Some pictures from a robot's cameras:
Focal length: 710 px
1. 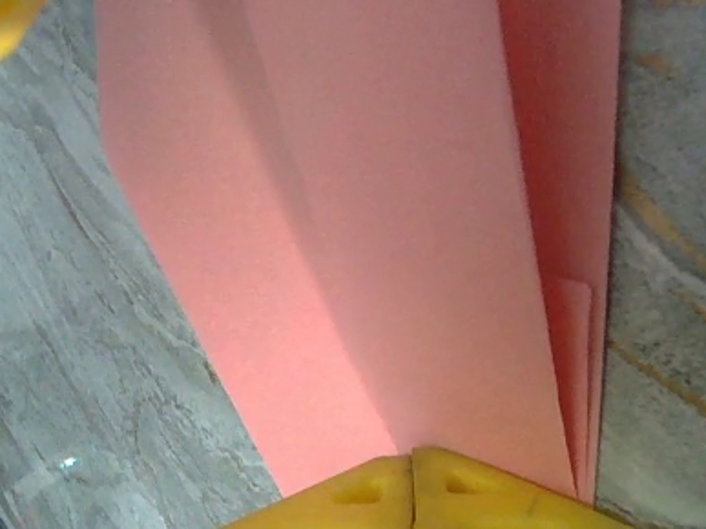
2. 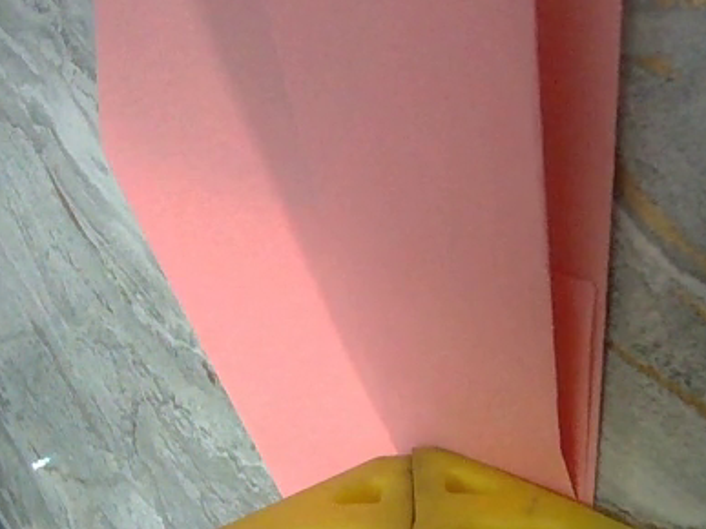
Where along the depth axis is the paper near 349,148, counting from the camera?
Roughly 9 centimetres
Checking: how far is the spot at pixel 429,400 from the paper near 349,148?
Roughly 3 centimetres
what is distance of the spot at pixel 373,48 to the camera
Roughly 8 centimetres
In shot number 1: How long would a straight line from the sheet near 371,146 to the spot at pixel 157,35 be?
Roughly 5 centimetres
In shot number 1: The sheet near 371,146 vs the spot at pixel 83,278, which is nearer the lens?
The sheet near 371,146
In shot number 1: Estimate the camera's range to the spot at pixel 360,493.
Roughly 8 centimetres
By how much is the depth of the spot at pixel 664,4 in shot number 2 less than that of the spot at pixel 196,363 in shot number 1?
8 centimetres
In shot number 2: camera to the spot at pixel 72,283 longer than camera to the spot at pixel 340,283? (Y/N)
Y
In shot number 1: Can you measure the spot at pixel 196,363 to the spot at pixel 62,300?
Roughly 6 centimetres
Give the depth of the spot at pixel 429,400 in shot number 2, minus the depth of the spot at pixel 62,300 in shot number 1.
-10 centimetres
